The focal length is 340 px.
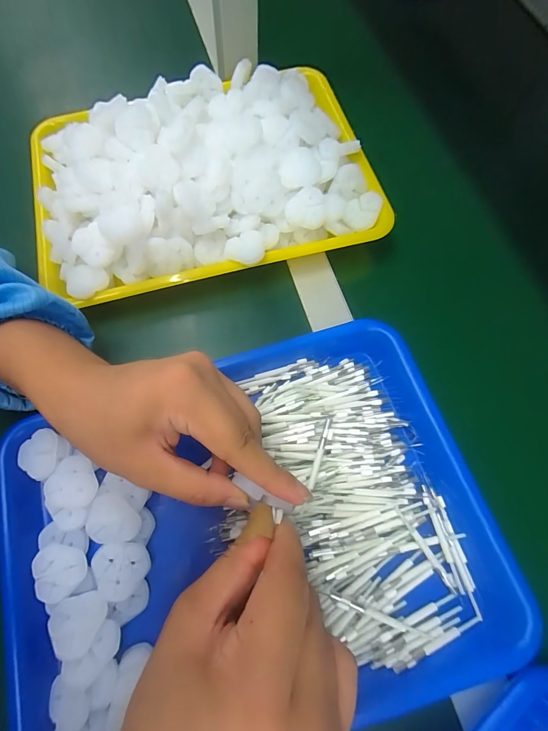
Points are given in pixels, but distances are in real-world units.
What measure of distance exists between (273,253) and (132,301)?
14.0cm

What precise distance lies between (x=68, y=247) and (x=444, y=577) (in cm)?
39.9

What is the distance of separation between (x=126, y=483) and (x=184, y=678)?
0.141m

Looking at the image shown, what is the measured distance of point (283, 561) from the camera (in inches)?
6.18

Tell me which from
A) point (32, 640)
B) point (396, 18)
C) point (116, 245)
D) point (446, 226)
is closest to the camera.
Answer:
point (32, 640)

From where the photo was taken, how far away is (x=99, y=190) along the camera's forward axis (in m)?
0.307

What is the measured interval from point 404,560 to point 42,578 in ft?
0.839

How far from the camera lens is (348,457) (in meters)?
0.265

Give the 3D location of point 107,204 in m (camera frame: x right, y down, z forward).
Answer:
(-0.152, -0.145, 0.305)

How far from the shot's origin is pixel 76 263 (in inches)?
11.77

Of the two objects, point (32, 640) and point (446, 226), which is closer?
point (32, 640)

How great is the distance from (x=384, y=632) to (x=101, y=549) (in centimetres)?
19.9

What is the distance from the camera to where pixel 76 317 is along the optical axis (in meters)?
0.257

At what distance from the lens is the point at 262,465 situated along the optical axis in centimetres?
17.6

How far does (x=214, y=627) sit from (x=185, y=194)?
0.323 meters

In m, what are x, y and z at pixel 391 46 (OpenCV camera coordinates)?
(0.235, -0.655, 0.772)

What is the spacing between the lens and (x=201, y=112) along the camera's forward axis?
1.118ft

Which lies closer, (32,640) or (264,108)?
(32,640)

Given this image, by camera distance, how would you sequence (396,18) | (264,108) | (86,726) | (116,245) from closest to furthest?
(86,726), (116,245), (264,108), (396,18)

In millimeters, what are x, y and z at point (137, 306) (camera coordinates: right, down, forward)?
(-132, -56, 319)

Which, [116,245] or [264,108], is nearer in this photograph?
[116,245]

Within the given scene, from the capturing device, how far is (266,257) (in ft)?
1.075

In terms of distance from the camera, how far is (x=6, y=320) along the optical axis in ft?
0.720
